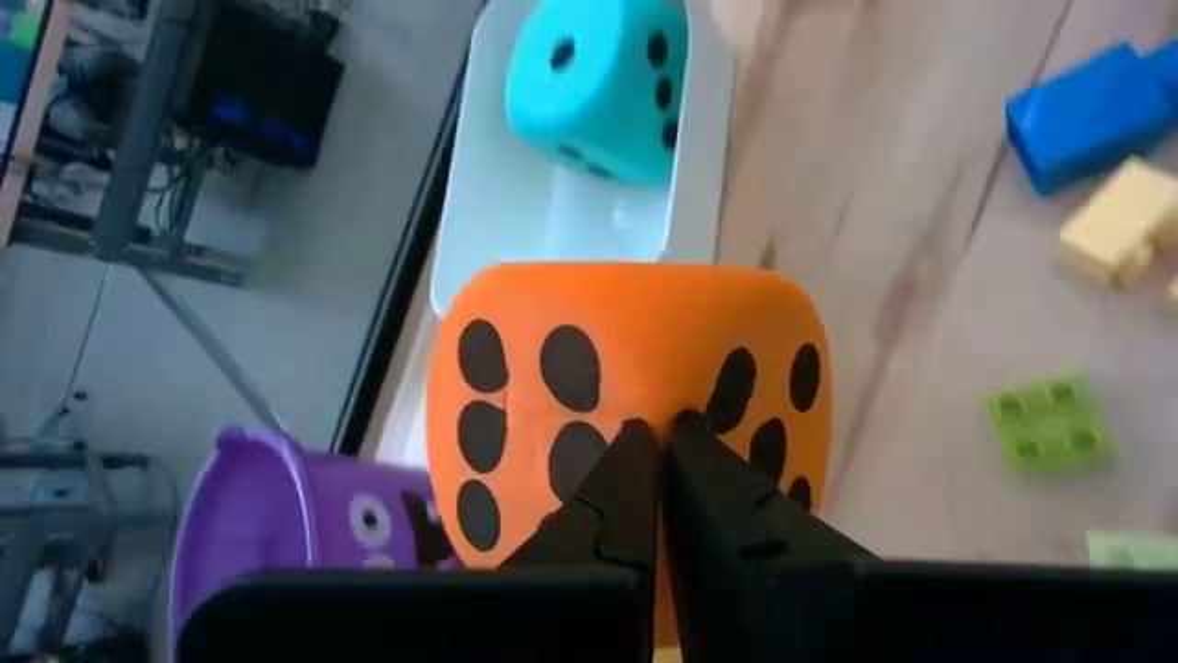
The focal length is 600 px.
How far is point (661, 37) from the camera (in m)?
0.288
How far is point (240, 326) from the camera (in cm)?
275.5
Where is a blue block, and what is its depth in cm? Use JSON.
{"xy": [1090, 118], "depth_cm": 20.6}
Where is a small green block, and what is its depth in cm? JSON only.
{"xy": [1044, 417], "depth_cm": 20.8}
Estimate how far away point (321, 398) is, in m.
2.257
